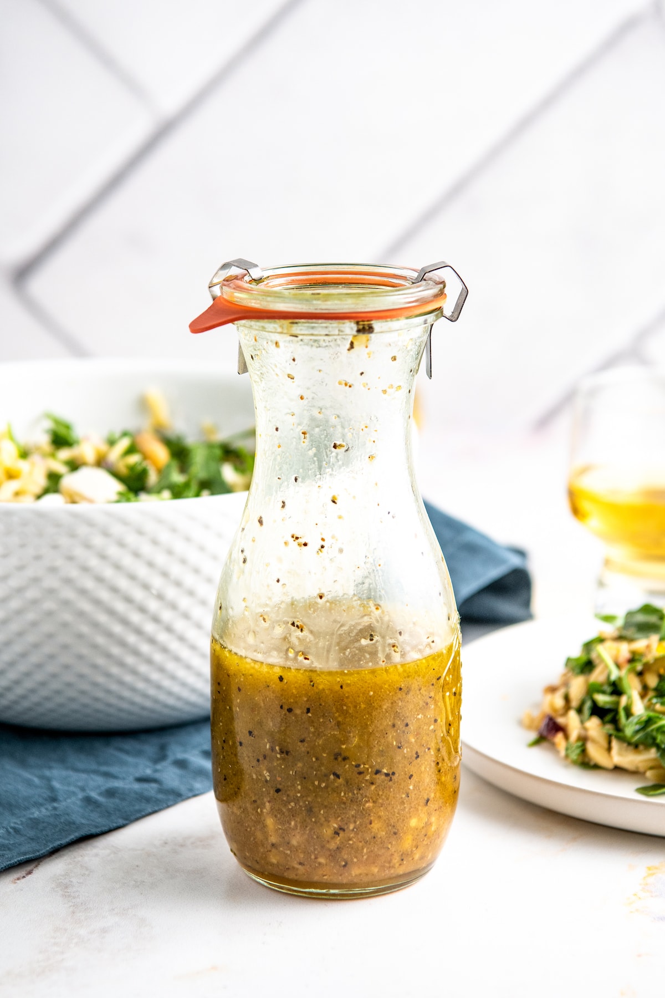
Can I get the width of the orange vinaigrette seen at (x=335, y=768)? -> Around 0.073 m across.
width check, the glass carafe seen at (x=332, y=590) vs 0.17 m: is it wider -> no
Could you tell me how long the orange rubber gasket seen at (x=249, y=312) is in the real world? -> 0.072 m end to end.
